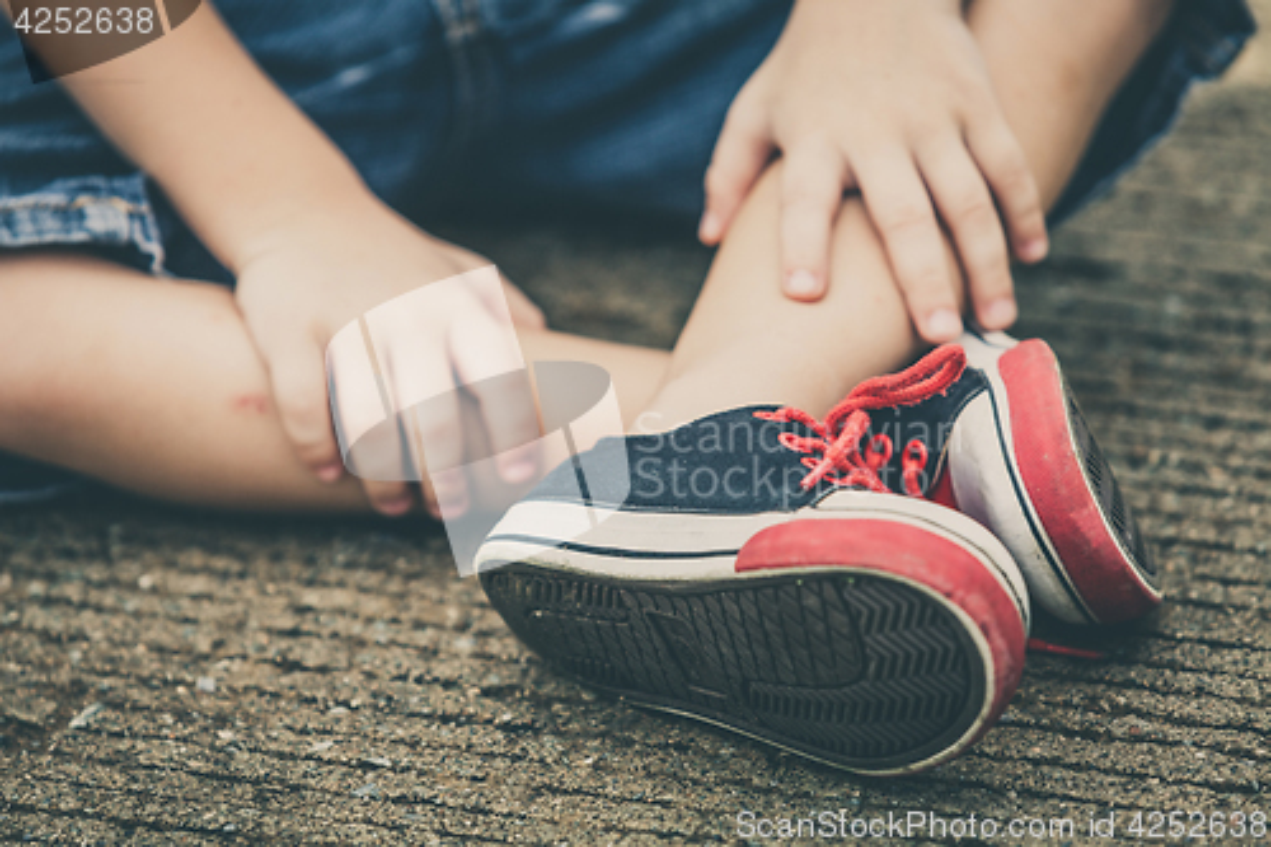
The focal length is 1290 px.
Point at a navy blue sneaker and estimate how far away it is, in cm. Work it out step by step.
Pixel: (776, 578)
Edge pixels: (481, 548), (1025, 604)
Size in the image = sqrt((1025 - 481)^2 + (604 - 548)^2) = 547 px
Real size ≈ 17.0 cm
Distance from the camera = focal length * real size / size in the image = 1290 * 17.0 / 547 = 40.1 cm
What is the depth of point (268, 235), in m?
0.508
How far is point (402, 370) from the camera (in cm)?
46.6
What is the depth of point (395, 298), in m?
0.483
